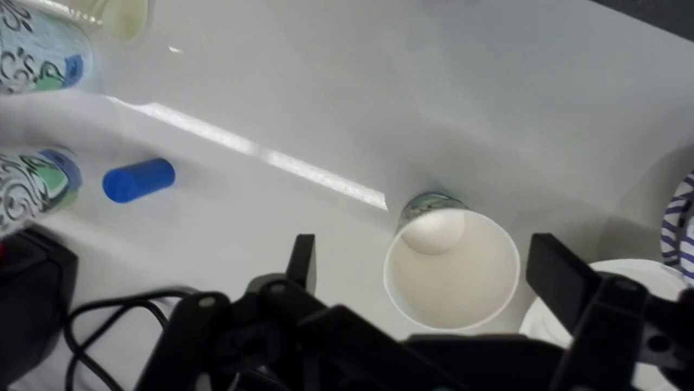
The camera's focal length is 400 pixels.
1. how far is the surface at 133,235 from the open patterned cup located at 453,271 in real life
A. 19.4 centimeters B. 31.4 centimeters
B
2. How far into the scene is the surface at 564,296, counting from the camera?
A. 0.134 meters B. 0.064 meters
A
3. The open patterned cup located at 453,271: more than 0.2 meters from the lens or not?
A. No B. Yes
B
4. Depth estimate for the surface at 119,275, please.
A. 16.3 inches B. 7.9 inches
A
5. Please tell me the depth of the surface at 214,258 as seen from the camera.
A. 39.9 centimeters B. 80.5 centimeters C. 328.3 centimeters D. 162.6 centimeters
A
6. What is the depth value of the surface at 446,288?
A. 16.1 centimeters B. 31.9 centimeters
B
